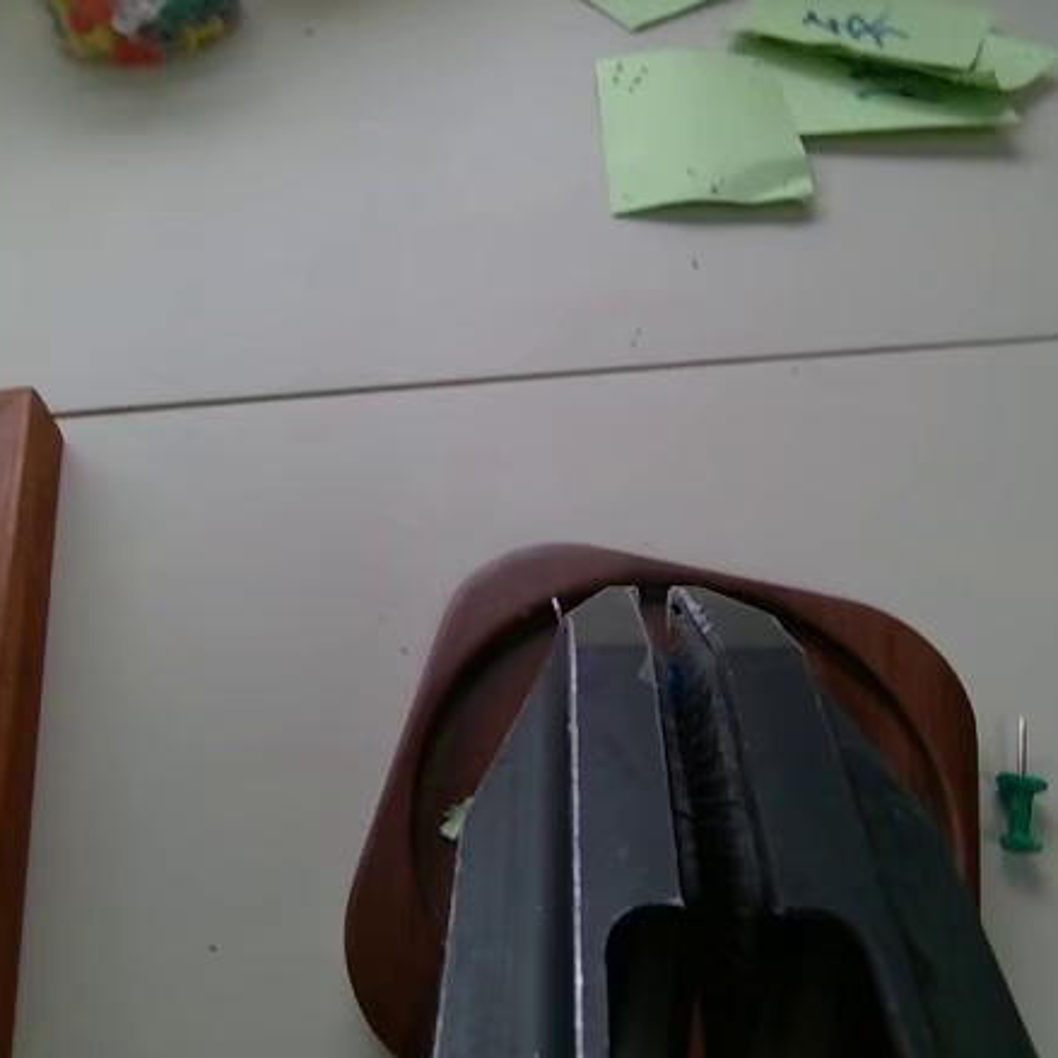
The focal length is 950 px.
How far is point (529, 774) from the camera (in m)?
0.071
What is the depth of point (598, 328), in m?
0.228
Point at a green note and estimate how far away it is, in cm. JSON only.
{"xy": [697, 126], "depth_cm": 27.4}
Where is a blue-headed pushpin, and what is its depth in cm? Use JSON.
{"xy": [1020, 786], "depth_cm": 15.7}
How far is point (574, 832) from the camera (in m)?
0.062
